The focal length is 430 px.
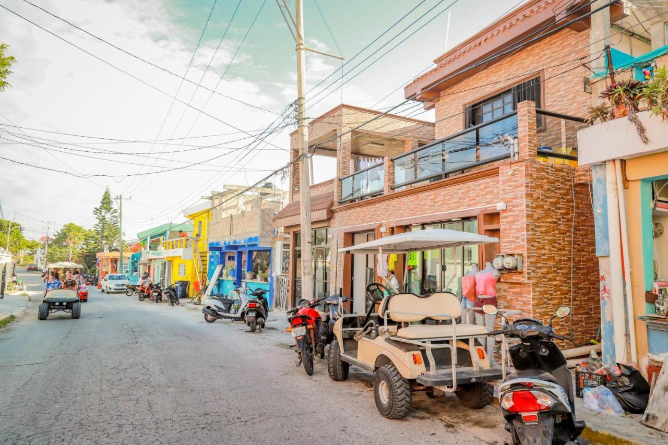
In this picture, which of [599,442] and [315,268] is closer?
[599,442]

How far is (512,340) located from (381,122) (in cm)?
1079

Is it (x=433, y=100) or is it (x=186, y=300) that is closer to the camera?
(x=433, y=100)

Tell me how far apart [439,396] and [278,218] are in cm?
1358

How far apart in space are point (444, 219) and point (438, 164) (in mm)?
1643

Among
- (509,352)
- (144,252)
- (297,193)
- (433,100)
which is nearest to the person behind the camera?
(509,352)

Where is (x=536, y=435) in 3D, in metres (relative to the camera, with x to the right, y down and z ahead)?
(1.54, 1.62, 3.30)

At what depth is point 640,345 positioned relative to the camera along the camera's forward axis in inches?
253

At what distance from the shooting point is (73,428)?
15.1 feet

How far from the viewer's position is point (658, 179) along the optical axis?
6.47 metres

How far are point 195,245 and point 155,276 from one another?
681 inches

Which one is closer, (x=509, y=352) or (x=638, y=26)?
(x=509, y=352)

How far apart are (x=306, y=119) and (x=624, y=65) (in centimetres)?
741

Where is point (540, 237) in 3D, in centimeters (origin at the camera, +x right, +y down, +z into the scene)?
(399, 28, 836)

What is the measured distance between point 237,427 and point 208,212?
27219 millimetres

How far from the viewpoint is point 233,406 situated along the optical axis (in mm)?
5367

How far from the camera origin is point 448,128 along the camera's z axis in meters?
13.8

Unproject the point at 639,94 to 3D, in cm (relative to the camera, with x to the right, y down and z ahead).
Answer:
(444, -186, 630)

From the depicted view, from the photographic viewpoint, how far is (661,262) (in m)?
7.07

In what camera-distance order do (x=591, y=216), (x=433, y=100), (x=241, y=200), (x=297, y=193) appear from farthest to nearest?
(x=241, y=200), (x=297, y=193), (x=433, y=100), (x=591, y=216)

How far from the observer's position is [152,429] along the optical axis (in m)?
4.61

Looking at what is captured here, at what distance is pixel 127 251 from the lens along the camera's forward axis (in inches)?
2500

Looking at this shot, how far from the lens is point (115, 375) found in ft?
22.6
